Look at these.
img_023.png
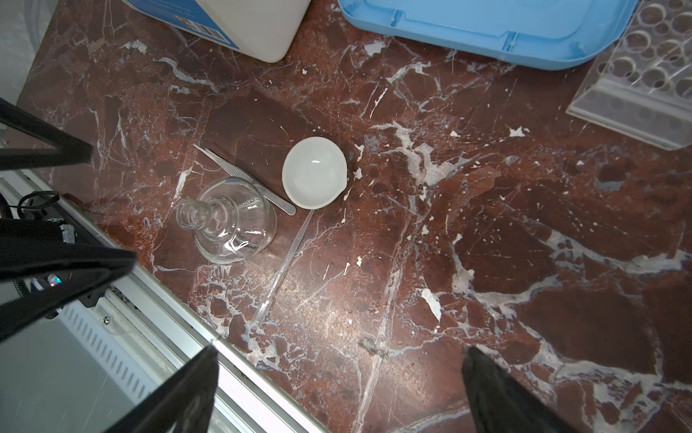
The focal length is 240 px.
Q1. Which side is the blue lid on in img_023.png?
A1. right

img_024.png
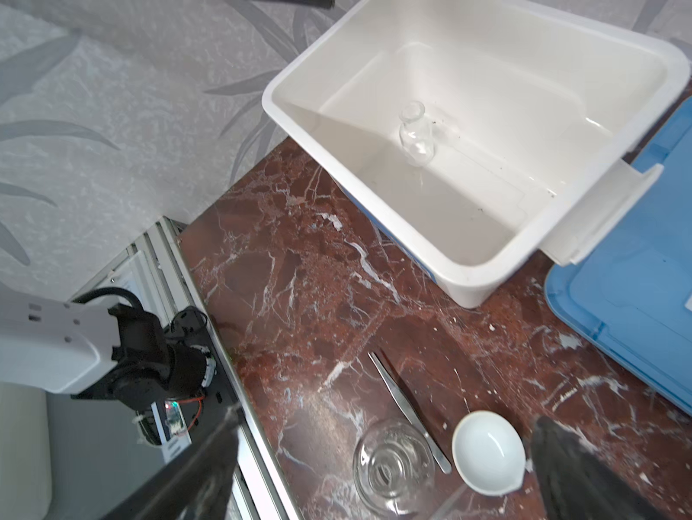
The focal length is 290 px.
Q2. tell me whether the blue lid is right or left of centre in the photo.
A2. right

